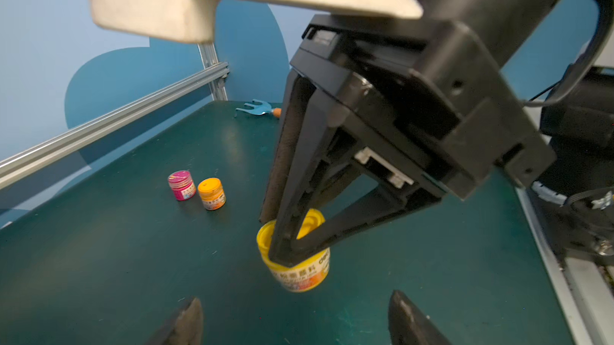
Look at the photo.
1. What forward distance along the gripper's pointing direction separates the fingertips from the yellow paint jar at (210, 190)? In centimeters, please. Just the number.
23.1
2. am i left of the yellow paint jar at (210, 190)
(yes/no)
No
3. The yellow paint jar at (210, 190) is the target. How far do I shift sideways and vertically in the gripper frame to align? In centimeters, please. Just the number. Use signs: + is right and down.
[-11.3, 11.2]
